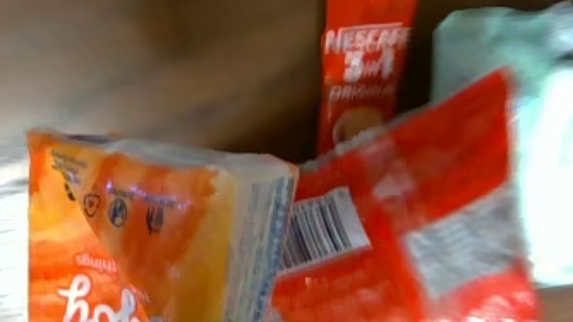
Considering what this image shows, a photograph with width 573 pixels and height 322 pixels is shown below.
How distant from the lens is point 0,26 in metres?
0.172

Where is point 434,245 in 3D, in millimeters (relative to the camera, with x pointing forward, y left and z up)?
(180, -44, -26)

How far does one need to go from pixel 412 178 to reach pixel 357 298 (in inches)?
1.64

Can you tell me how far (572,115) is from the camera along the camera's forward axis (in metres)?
0.205

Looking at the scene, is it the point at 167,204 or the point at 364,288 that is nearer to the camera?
the point at 167,204

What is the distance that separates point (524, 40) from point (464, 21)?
0.020 m

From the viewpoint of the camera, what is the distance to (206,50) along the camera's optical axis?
19.3 cm

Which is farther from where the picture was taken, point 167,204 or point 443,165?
point 443,165

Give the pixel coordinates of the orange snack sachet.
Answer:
(127, 293)

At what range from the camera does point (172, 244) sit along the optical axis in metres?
0.083

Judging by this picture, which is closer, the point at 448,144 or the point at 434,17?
the point at 448,144

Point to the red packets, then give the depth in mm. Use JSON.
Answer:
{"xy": [428, 261], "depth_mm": 181}

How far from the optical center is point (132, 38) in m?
0.185

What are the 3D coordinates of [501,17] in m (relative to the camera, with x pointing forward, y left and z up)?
(0.197, -0.068, 0.046)

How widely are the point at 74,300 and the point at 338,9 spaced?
0.427 ft

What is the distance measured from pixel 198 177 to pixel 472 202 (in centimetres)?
11.8

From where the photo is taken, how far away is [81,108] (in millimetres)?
191

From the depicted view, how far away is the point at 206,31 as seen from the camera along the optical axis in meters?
0.191

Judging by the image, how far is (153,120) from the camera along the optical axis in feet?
0.652
